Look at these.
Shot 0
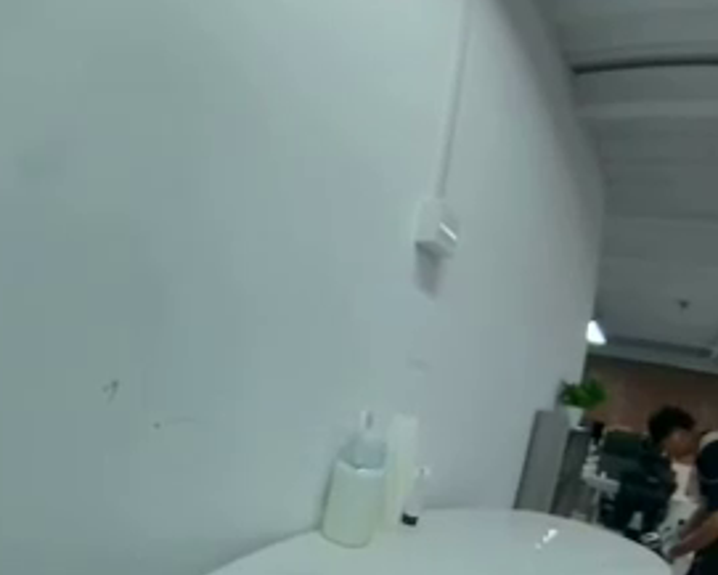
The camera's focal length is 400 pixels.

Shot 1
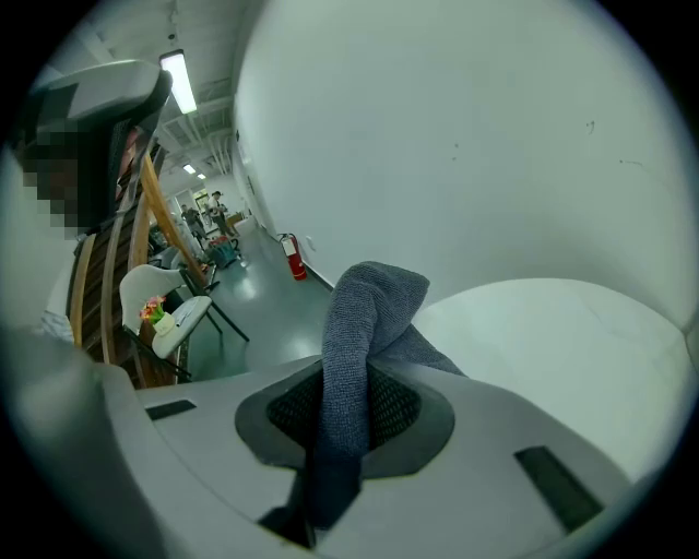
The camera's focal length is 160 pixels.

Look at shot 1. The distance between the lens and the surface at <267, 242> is 261 centimeters.
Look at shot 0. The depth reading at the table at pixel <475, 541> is 64 centimeters.
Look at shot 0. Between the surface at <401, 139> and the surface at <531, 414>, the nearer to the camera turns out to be the surface at <401, 139>.
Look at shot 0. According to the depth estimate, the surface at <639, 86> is 160 centimeters from the camera.
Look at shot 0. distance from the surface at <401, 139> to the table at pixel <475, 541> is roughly 76 centimeters
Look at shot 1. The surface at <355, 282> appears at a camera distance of 11 centimeters.
